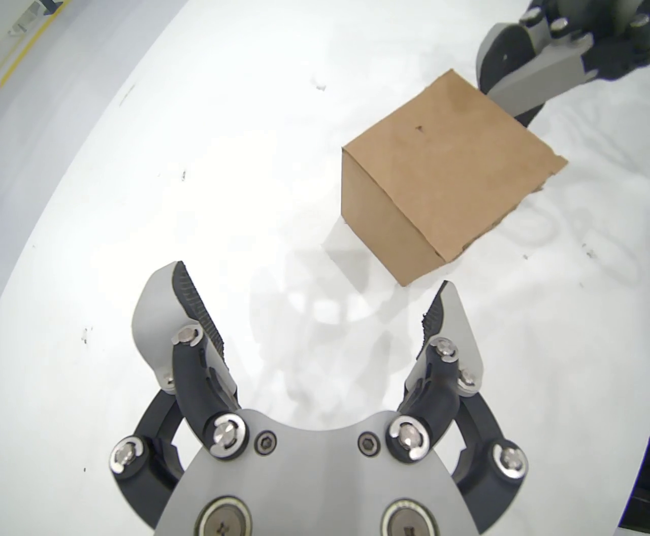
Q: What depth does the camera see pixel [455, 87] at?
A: It's 12.6 centimetres away.
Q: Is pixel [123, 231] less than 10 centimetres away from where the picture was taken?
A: no
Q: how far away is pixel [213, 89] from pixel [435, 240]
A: Roughly 28.0 centimetres.
